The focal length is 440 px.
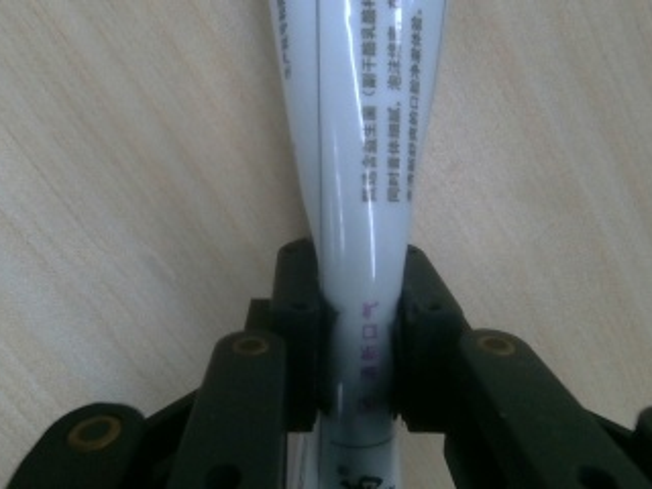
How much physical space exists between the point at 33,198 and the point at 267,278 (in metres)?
0.059

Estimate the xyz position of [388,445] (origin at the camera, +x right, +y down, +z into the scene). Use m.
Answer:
(0.011, 0.037, 0.082)

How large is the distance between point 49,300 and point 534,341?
0.130 metres

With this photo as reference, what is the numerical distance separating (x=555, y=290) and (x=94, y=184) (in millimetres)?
121

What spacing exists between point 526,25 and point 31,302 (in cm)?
13.8

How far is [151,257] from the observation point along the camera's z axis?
0.356ft

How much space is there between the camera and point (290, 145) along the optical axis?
0.347 feet

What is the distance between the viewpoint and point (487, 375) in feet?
0.208

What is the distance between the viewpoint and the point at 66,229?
10.5 centimetres

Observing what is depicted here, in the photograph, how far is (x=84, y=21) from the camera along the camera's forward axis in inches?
3.72

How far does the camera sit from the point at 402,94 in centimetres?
7.0

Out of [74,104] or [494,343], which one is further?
[74,104]

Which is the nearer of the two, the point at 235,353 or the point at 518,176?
the point at 235,353

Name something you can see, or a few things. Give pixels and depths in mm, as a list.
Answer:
- white toothpaste tube (363, 153): 71 mm

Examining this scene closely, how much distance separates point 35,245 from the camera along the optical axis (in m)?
0.105

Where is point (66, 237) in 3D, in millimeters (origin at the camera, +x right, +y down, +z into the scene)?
(-64, -2, 105)

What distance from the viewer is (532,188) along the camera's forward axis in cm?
11.4

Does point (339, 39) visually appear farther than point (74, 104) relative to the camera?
No
